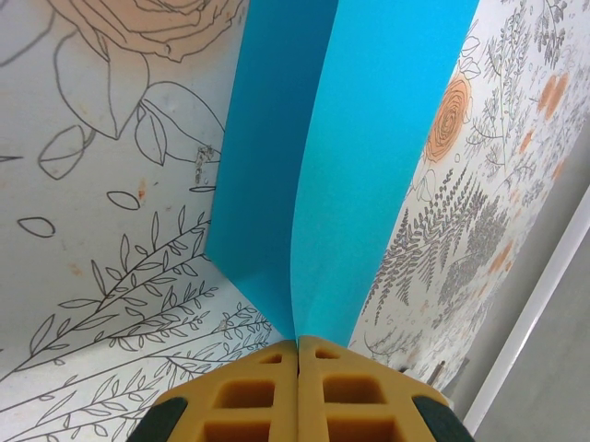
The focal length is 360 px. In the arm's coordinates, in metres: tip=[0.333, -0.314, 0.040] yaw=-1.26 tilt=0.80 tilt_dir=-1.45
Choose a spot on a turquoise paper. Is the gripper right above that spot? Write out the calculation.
Turquoise paper: pixel (269, 239)
Going straight down, the gripper lands at: (230, 299)
Error right in the picture ≈ 0.002 m
Error up in the picture ≈ 0.031 m
Picture right, in the arm's axes = (cos(yaw), sin(yaw)) = (cos(-1.26), sin(-1.26)) = (0.306, -0.952)
Picture up, in the arm's axes = (-sin(yaw), cos(yaw)) = (0.952, 0.306)
Move = error right × picture right + error up × picture up = 0.002 × (0.306, -0.952) + 0.031 × (0.952, 0.306) = (0.030, 0.008) m
New position = tip + move = (0.333, -0.314) + (0.030, 0.008) = (0.363, -0.306) m
Length of the move = √(0.030² + 0.008²) = 0.031 m
Lined up (within 0.02 m)? 0.031 ≥ 0.02, so no
